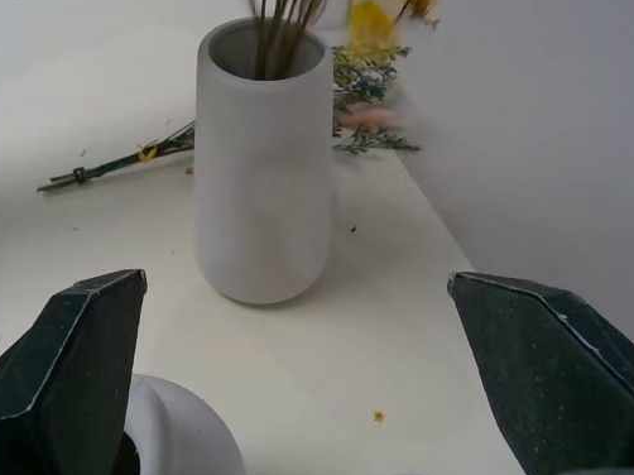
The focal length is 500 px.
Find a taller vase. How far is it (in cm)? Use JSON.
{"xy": [263, 130], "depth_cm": 20.1}
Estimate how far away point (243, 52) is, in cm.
21.6
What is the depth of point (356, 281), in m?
0.29
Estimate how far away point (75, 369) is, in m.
0.07
